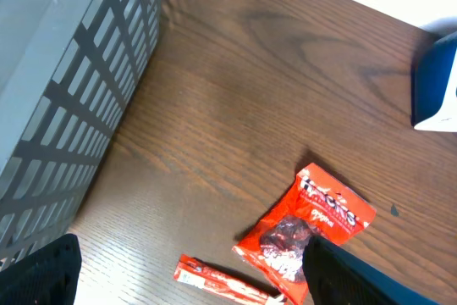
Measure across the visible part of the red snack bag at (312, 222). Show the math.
Actual size: about 15.3 cm
Opposite edges: (266, 276), (343, 186)
Size in the image = sqrt((343 - 266)^2 + (276 - 186)^2) = 118 px
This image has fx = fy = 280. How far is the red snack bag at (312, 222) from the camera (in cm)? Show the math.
Depth = focal length * actual size / size in the image = 280 * 15.3 / 118 = 36.3 cm
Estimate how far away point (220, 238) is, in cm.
37.2
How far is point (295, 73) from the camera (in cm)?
40.0
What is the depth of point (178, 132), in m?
0.39
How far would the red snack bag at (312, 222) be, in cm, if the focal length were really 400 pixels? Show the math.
Depth = focal length * actual size / size in the image = 400 * 15.3 / 118 = 51.9 cm
